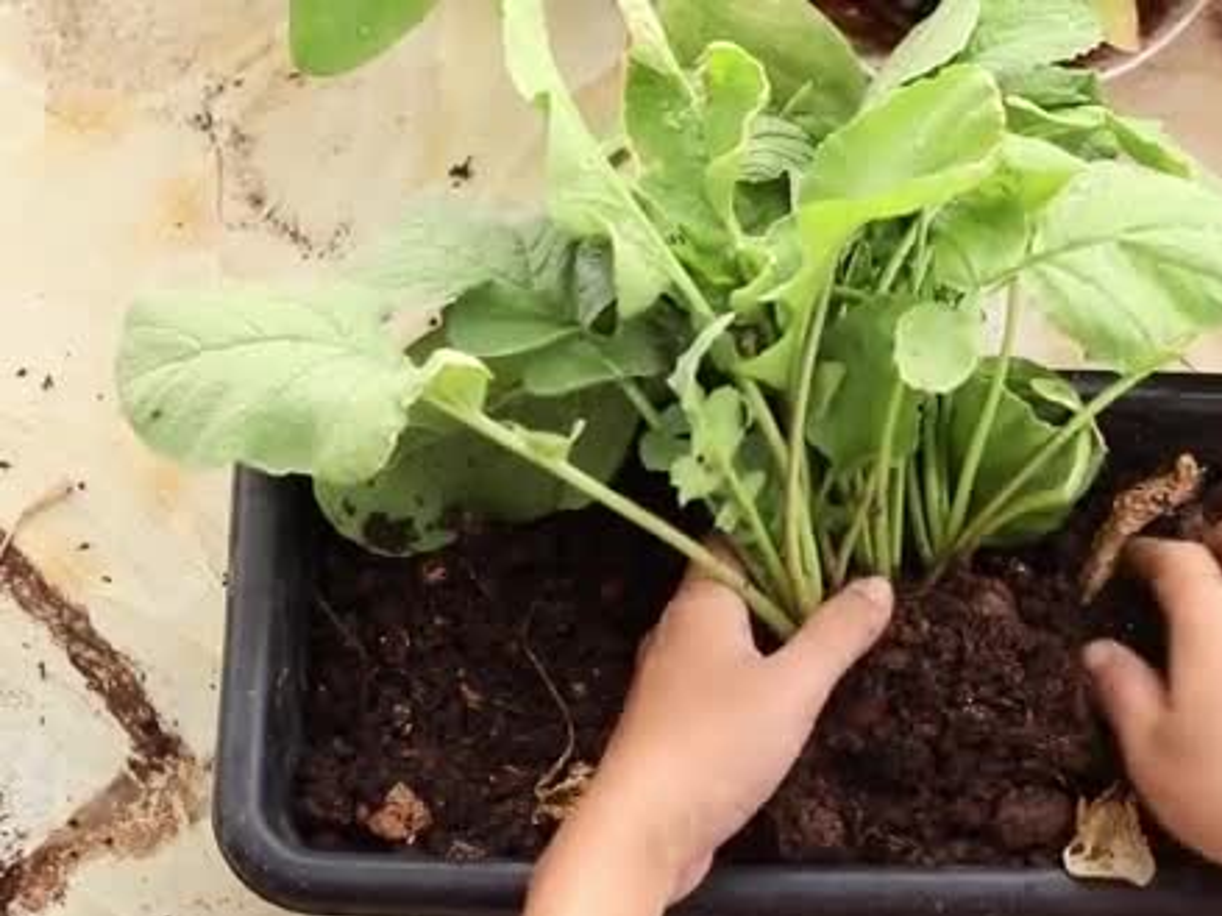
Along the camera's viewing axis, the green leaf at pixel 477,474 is 1.22 meters out.
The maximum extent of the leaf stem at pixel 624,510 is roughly 0.13 meters.
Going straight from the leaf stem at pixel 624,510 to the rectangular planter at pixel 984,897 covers 0.17 meters.
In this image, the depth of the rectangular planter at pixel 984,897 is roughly 1.23 meters.
